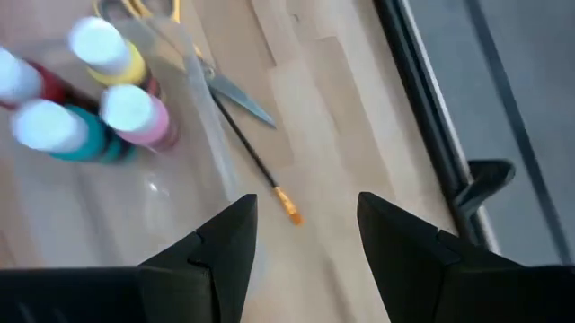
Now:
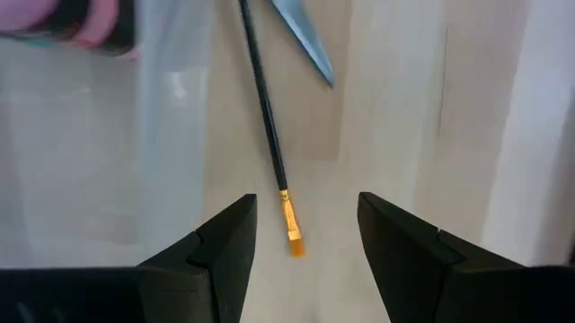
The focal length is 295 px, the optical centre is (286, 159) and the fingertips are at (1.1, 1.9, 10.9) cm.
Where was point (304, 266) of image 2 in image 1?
[305, 228]
